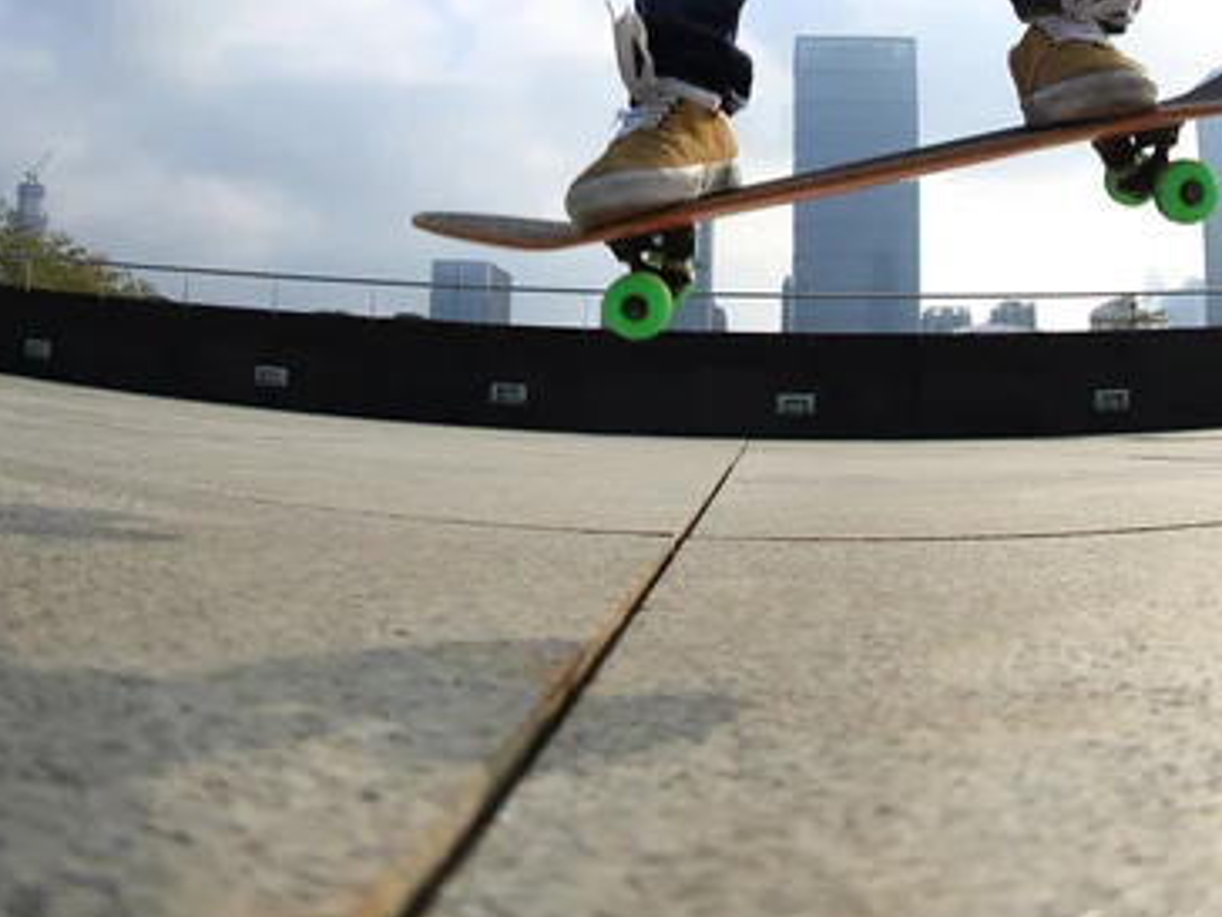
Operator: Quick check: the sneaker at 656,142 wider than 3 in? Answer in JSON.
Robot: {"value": true}
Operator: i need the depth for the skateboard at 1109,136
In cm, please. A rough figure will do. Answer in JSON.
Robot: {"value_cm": 96}
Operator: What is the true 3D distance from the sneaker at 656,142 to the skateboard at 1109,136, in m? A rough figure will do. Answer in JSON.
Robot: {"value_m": 0.39}
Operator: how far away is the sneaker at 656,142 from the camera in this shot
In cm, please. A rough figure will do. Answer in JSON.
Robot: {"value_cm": 89}
